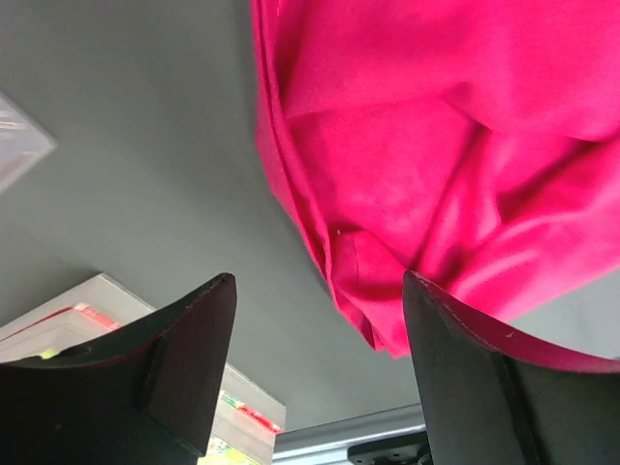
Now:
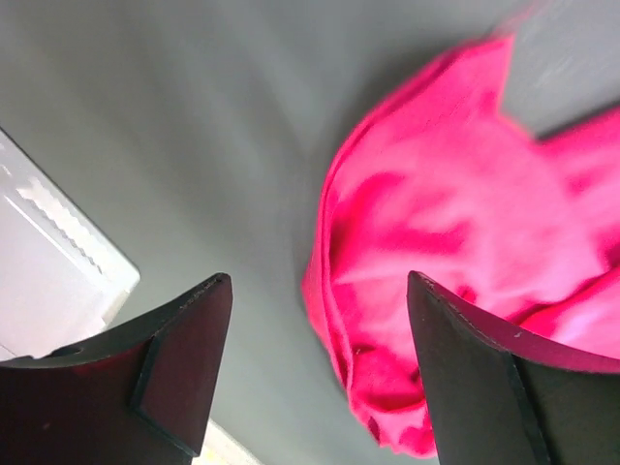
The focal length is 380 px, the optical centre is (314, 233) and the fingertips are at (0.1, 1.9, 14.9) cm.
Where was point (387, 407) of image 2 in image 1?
[378, 297]
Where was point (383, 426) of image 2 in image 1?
[375, 323]
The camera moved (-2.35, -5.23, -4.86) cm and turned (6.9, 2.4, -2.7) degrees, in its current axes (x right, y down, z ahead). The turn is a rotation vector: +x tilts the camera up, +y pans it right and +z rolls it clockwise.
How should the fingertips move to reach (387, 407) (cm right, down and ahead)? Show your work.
In image 1: (378, 297)
Lens distortion: small
Without the rotation = (378, 297) rotated by (-6.9, -2.4, 2.7) degrees = (359, 347)
Parallax in y = 347 − 407 = -60 px
Pixels from centre = 347 − 233 = 114 px
Depth = (focal length × move down − pixels from centre × move ahead) ÷ parallax = (380 × (-5.23) − 114 × (-4.86)) ÷ (-60) = (-1987.4 − (-554.04)) ÷ (-60) = -1433.36 ÷ (-60) = 23.9 cm
Right of the camera = (x − centre x) × depth ÷ focal length = (387 − 314) × 23.9 ÷ 380 = 4.6 cm
Down from the camera = (y − centre y) × depth ÷ focal length = (407 − 233) × 23.9 ÷ 380 = 10.9 cm
Offset = (right, down, depth) − fingertips = (4.6, 10.9, 23.9) − (0.1, 1.9, 14.9) = (4.5, 9.0, 9.0) cm
Would the fingertips close on that exact spot? no
